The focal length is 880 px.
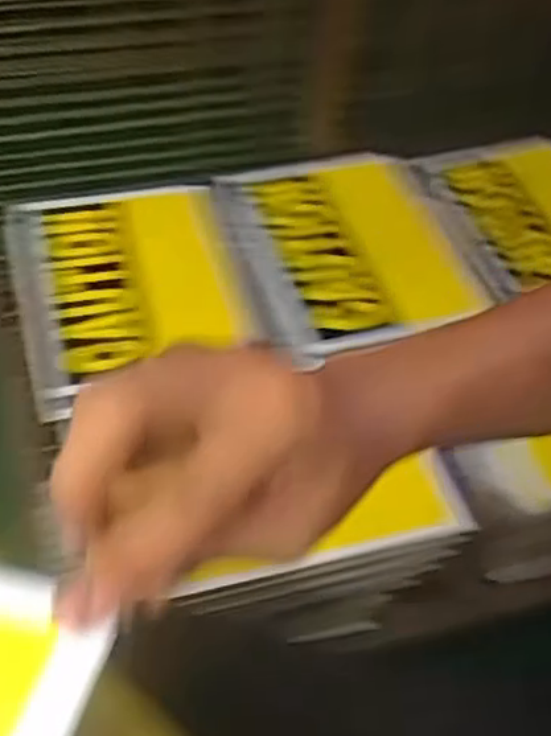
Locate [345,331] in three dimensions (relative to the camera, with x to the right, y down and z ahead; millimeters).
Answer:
(86, -45, 1090)

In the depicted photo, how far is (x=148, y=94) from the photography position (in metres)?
1.134

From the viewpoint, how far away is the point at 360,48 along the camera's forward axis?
1213mm

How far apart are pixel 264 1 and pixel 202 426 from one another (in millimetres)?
927

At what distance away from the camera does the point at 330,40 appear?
116.8 cm

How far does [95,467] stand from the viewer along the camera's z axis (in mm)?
254

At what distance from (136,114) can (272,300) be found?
305mm

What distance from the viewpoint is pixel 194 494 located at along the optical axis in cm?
25.3

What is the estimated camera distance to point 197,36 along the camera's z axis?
3.564ft

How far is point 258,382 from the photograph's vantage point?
0.901ft

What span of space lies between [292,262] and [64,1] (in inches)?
16.19

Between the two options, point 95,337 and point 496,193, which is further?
point 496,193

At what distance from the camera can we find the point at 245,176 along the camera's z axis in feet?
4.110

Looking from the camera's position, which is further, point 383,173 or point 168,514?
point 383,173

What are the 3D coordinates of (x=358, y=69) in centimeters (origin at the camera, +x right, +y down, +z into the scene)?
(11.4, -41.2, 123.2)

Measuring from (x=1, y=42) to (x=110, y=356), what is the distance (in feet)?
1.218

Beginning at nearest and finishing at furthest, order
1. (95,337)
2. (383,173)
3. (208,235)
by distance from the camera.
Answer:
1. (95,337)
2. (208,235)
3. (383,173)

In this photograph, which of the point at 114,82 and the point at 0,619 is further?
the point at 114,82

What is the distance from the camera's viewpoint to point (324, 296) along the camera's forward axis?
1.125 m

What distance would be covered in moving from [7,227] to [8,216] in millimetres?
19

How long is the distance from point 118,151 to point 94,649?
3.361ft

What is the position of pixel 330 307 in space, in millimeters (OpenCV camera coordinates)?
(69, -76, 1112)

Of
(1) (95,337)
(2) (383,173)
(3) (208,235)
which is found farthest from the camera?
(2) (383,173)
